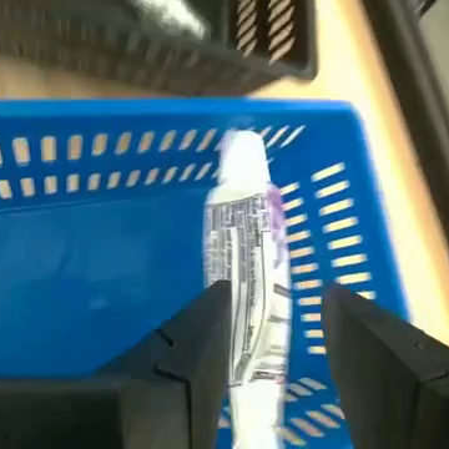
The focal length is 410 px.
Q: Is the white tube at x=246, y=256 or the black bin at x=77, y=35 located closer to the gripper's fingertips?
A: white tube
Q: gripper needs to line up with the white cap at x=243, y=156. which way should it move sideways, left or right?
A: left
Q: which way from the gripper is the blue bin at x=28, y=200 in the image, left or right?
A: left
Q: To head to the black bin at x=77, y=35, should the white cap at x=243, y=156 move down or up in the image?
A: up
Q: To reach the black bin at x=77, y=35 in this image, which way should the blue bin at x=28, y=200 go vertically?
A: up
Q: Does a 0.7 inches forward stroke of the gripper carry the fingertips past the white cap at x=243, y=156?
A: No.
